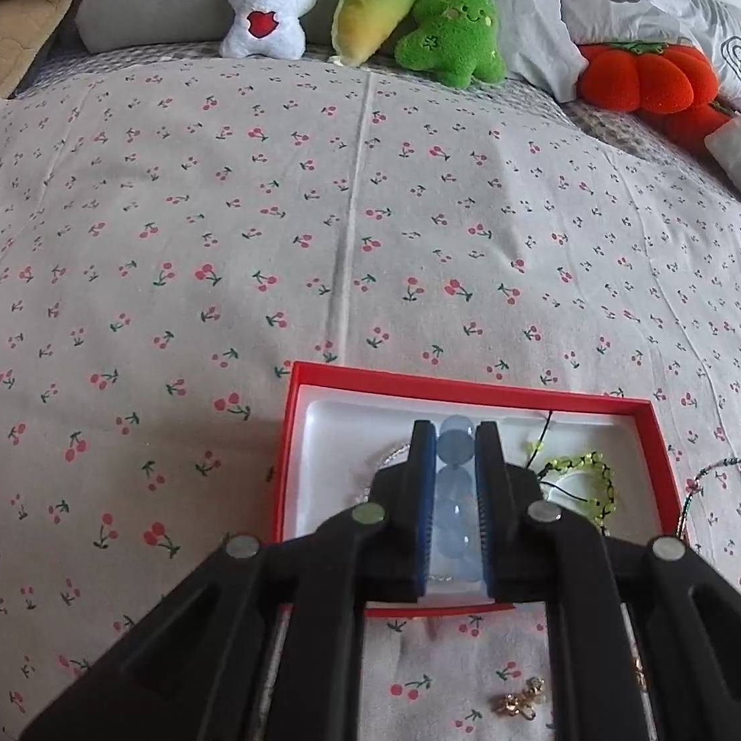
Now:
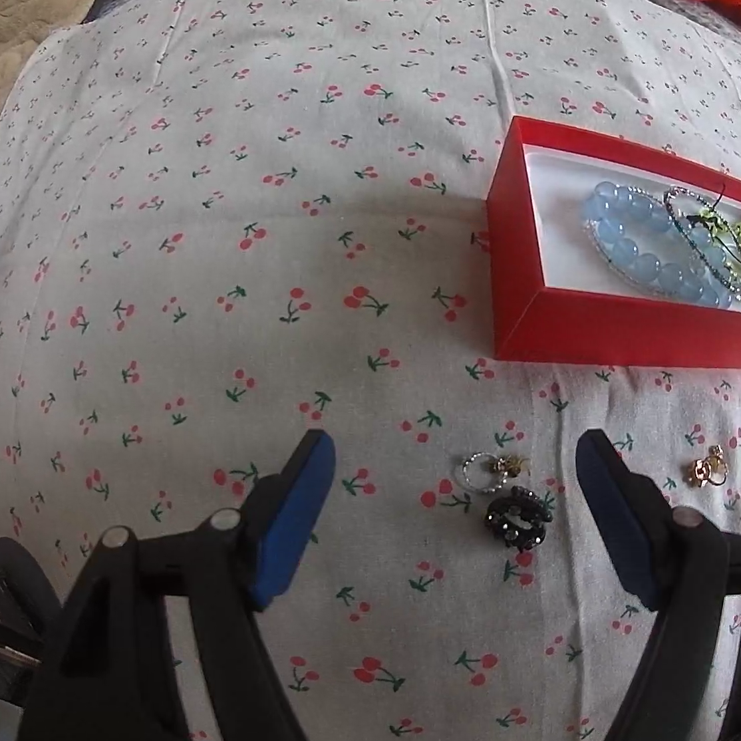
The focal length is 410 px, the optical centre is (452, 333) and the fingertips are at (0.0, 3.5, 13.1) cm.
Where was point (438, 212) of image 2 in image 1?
[237, 443]
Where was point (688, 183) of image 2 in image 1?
[521, 409]
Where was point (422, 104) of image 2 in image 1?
[248, 295]
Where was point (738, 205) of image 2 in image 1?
[594, 420]
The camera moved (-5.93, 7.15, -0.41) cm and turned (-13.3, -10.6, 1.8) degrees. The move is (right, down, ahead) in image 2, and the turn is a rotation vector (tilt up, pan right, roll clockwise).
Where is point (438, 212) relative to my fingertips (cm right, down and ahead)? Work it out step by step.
Match in image 1: (237, 443)
Lens distortion: too large to triangulate
Estimated depth ≈ 19.5 cm
Right of the camera = (x - centre x) × depth / focal length = (438 - 452) × 19.5 / 410 = -0.7 cm
Down from the camera = (y - centre y) × depth / focal length = (212 - 333) × 19.5 / 410 = -5.8 cm
From the fingertips = (right, down, depth) - fingertips = (-0.7, -5.8, 19.5) - (0.0, 3.5, 13.1) = (-0.7, -9.3, 6.4) cm
Between the fingers? no
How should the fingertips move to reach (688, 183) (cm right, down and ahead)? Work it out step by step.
Match in image 1: (521, 409)
Lens distortion: too large to triangulate
Estimated depth ≈ 18.5 cm
Right of the camera ≈ 12.8 cm
Down from the camera ≈ -8.1 cm
From the fingertips = (right, down, depth) - fingertips = (12.8, -8.1, 18.5) - (0.0, 3.5, 13.1) = (12.8, -11.6, 5.4) cm
Between the fingers? no
